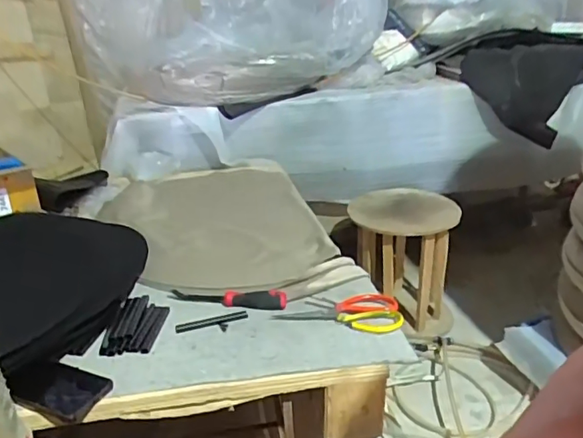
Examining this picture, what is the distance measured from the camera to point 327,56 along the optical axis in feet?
4.447

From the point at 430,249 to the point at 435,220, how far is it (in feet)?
0.264

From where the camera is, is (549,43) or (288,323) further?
(549,43)

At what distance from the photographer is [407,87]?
4.710ft

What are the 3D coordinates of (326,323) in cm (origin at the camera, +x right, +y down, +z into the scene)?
(5.3, 16.2, 80.3)

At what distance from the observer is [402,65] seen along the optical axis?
58.34 inches

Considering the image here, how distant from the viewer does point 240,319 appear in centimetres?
82.6

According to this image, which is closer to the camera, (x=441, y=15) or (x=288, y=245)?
(x=288, y=245)

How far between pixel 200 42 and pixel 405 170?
700 mm

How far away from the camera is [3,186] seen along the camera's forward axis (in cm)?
115.1

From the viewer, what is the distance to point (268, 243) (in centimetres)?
107.2

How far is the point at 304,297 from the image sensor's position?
874mm

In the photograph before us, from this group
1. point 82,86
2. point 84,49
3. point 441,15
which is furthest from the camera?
point 84,49

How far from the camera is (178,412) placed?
2.258 feet

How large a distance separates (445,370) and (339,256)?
608 mm

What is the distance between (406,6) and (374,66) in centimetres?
21.7

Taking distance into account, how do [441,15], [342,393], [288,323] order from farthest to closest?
[441,15] → [288,323] → [342,393]

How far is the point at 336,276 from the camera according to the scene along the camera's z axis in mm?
922

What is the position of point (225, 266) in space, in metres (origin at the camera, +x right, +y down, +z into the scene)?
(-0.129, 0.093, 1.023)

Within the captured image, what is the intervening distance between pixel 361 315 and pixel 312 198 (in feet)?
2.745

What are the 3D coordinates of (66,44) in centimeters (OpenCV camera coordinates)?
(-94.8, -73.6, 219.4)

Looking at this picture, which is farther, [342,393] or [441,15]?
[441,15]

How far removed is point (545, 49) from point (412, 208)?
0.622 meters
